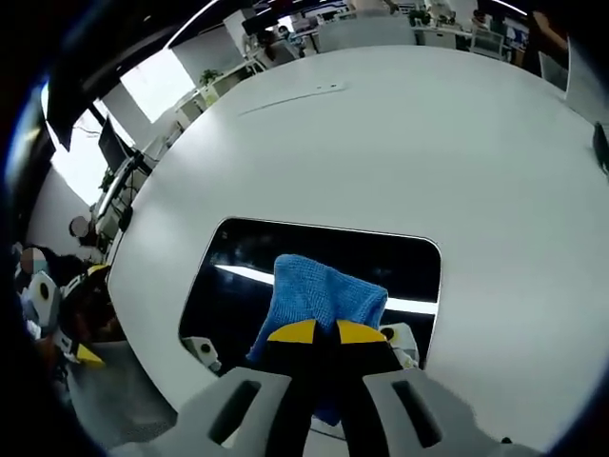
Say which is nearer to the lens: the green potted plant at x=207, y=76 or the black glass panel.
The black glass panel.
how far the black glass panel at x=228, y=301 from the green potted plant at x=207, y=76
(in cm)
490.5 cm.
